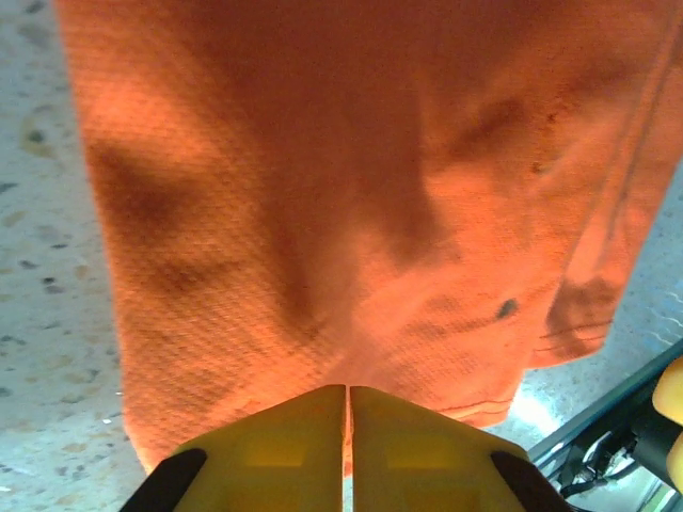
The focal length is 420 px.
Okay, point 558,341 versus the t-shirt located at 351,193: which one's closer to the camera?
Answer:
The t-shirt located at 351,193
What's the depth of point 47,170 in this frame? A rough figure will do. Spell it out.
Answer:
Seven centimetres
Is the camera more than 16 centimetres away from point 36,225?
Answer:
No
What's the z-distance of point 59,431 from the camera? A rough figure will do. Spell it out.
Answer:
Eight centimetres
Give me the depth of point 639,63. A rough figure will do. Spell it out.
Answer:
Thirteen centimetres
